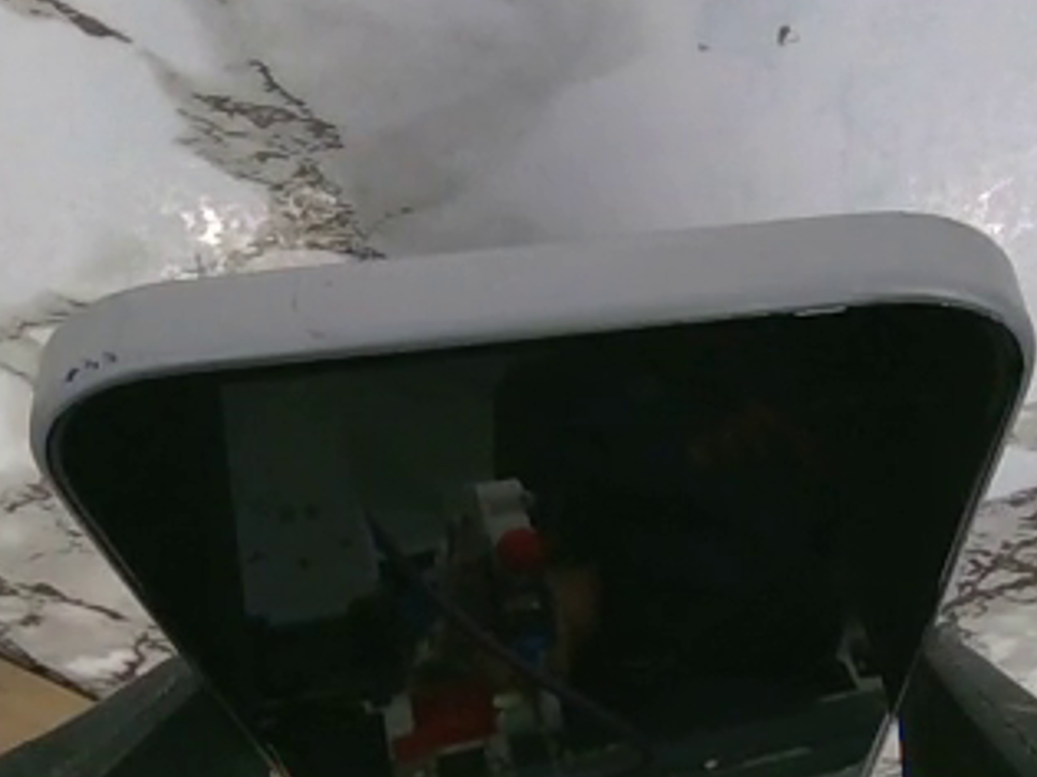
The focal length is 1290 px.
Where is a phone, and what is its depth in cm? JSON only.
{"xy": [551, 551], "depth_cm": 11.1}
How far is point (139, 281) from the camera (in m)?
0.163
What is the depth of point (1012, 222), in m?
0.159
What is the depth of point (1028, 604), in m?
0.196
